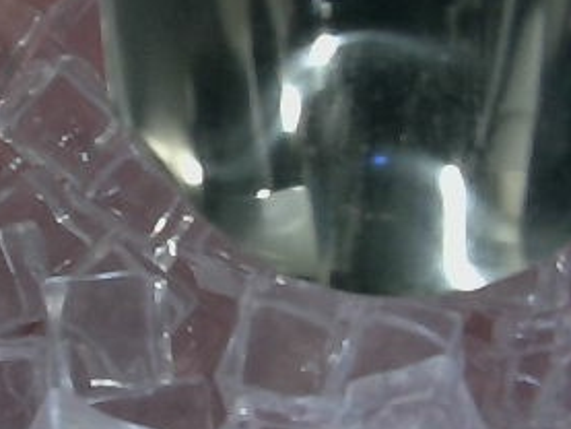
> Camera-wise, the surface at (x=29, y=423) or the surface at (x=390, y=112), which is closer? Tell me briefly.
Should be the surface at (x=390, y=112).
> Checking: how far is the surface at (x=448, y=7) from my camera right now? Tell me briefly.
5.2in or so.
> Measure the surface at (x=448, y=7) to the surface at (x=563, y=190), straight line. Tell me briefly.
Roughly 1.3in in a straight line.
